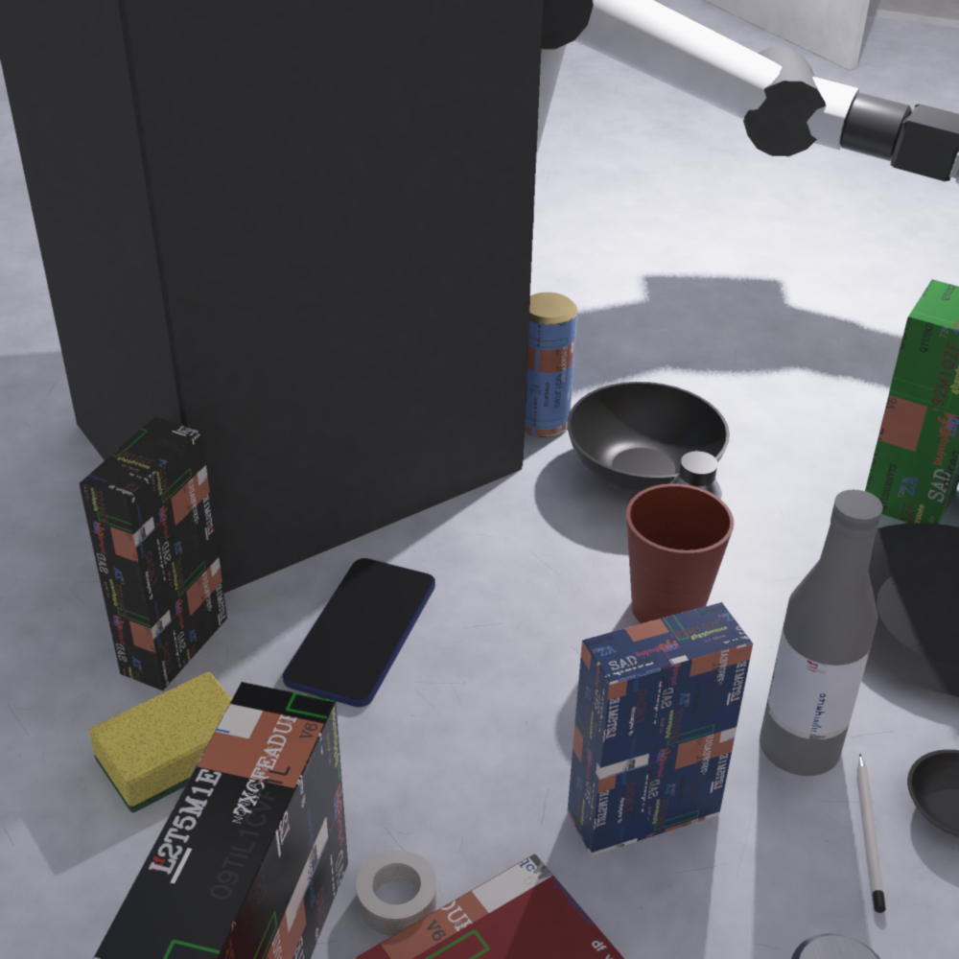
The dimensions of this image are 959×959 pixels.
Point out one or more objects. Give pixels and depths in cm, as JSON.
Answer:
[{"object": "pen", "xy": [871, 837], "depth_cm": 93.5}, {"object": "can", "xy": [549, 363], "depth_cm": 124.7}]

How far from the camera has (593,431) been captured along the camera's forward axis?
4.197 ft

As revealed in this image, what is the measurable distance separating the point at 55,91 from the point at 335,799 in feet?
1.796

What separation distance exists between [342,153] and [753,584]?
1.615ft

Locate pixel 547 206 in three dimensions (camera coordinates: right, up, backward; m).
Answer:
(0.083, 0.337, -1.678)

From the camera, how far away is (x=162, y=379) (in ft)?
3.329

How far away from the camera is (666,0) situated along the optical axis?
2.264m

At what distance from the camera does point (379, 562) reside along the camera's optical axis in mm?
1148

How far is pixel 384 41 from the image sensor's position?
36.82 inches

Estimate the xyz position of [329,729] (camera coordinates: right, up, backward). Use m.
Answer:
(-0.090, -0.150, -0.816)

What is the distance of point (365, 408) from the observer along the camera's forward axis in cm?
110.8

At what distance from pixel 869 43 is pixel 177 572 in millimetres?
1579

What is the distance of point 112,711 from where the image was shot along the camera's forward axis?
40.36 inches

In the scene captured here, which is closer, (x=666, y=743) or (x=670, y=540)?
(x=666, y=743)

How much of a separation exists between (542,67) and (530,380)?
279 mm

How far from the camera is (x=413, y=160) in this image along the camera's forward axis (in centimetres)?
100.4

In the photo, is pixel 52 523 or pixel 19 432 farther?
pixel 19 432
